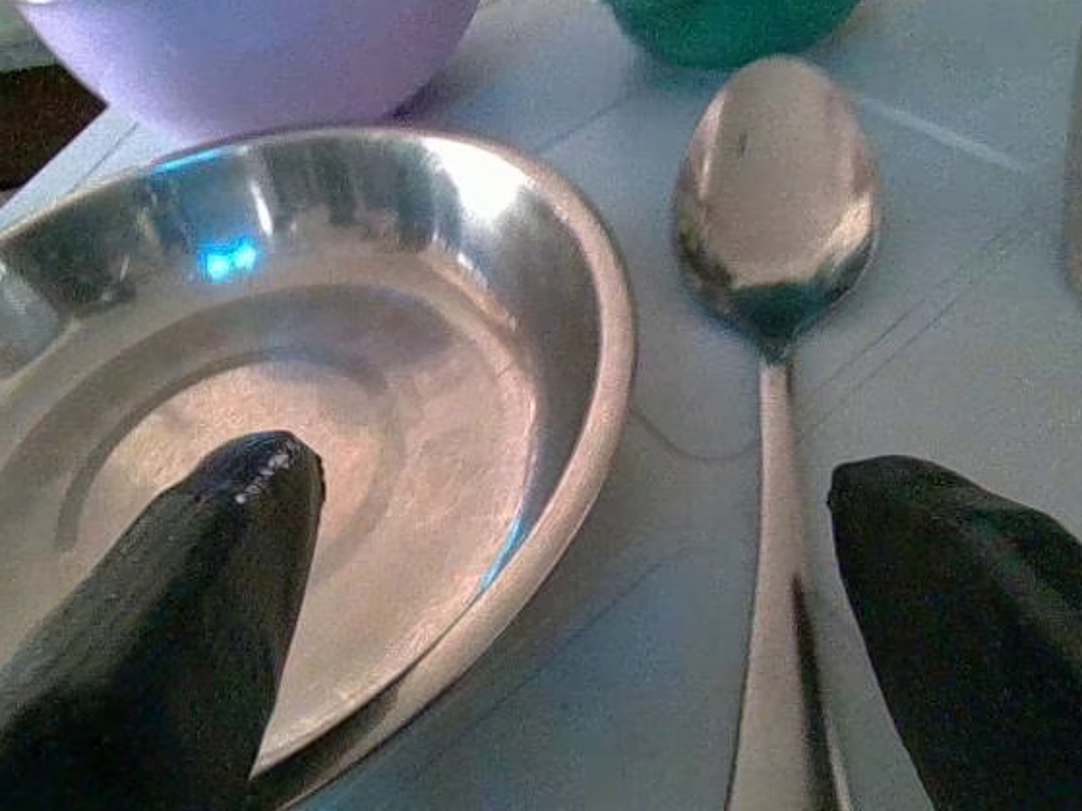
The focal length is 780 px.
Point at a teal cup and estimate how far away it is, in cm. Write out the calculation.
Pixel: (732, 12)
Endpoints: (620, 23), (844, 23)
Size in pixels = 844 − 620 = 224 px
Physical size ≈ 6.1 cm
Depth = focal length × physical size ÷ size in pixels = 780 × 6.1 ÷ 224 = 21.2 cm
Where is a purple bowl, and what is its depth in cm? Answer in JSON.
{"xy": [250, 43], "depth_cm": 18.7}
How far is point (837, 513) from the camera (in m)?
0.098
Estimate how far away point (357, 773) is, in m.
0.111
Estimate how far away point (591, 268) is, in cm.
12.7
